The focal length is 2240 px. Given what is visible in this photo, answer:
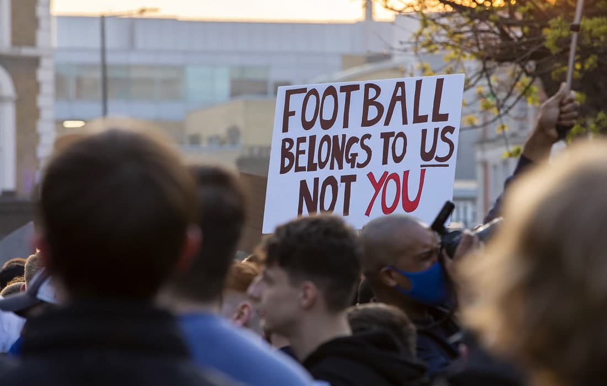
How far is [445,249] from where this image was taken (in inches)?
264

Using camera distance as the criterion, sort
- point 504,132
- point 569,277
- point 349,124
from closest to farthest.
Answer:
1. point 569,277
2. point 349,124
3. point 504,132

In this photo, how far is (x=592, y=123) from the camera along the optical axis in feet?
64.3

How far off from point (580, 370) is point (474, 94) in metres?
21.1

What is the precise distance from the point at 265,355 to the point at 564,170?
114 cm

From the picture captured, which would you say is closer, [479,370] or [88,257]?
[88,257]

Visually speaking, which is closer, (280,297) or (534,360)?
(534,360)

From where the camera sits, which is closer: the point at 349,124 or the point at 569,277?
the point at 569,277

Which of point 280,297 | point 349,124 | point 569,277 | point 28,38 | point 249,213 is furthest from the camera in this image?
point 28,38

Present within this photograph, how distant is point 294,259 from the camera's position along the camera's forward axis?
5859 mm

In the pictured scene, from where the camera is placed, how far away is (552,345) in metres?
3.21

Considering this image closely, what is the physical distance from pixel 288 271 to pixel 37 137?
4908cm

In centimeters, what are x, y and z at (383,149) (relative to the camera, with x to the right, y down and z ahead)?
(40, -22, 1117)

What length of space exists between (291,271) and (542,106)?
78.7 inches

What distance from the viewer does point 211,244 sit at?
14.1 ft

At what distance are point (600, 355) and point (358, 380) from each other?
2.35 meters

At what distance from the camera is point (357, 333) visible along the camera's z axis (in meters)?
5.80

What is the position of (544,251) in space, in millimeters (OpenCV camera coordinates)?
(346, 83, 3212)

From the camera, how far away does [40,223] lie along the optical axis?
364cm

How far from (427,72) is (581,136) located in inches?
64.2

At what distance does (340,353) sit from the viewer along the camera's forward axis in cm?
555

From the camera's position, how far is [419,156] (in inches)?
431

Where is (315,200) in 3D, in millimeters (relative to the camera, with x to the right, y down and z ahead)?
(62, 37, 11204)
